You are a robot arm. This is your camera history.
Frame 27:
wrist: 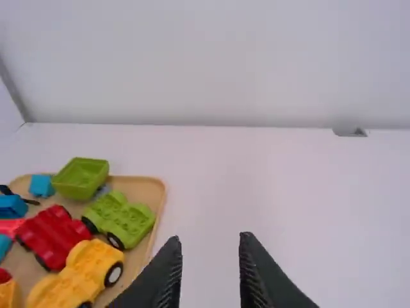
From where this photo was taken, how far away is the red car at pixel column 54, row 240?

about 30.8 centimeters

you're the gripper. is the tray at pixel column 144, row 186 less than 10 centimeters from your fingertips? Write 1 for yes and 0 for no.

0

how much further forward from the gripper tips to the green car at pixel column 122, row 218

about 19.5 centimeters

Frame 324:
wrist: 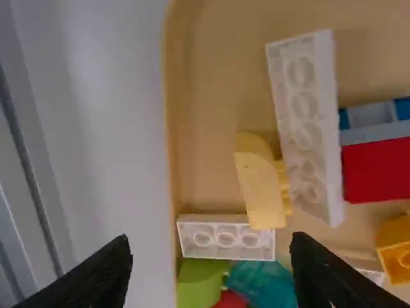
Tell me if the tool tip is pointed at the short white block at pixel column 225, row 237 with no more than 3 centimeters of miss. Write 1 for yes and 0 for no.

0

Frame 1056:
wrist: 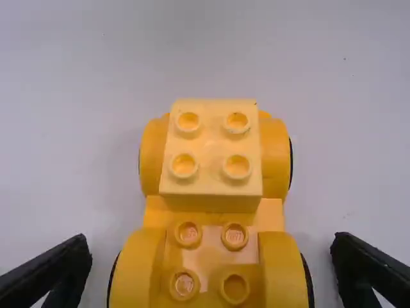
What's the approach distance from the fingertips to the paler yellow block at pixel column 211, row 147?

about 0.5 centimeters

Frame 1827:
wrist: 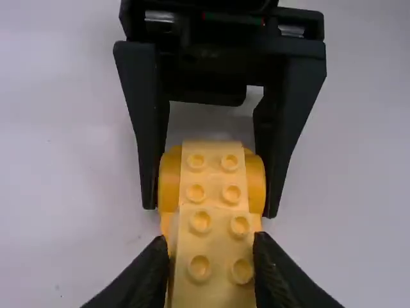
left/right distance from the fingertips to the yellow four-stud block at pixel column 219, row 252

right: 0.3 centimeters

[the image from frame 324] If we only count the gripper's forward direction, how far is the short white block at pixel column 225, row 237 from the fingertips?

about 5.9 centimeters

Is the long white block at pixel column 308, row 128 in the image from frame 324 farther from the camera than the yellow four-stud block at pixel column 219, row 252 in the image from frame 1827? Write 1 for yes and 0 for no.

1

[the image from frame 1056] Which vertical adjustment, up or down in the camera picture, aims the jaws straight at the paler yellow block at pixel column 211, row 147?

up

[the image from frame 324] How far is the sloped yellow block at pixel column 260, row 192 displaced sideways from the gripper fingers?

right: 2.6 centimeters

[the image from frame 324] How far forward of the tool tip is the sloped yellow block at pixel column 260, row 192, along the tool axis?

about 4.1 centimeters

